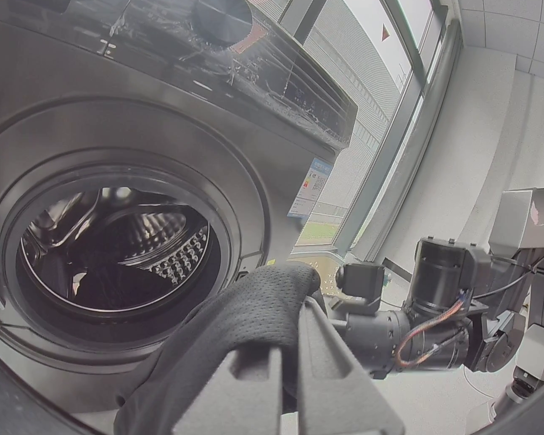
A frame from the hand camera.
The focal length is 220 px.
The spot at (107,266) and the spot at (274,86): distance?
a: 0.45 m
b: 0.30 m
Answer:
a: 0.45 m
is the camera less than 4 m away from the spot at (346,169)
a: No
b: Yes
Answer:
b: Yes
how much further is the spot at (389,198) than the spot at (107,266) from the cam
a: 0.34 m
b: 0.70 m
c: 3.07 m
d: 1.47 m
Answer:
d: 1.47 m
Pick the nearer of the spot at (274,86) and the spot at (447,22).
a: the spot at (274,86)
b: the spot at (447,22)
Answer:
a: the spot at (274,86)
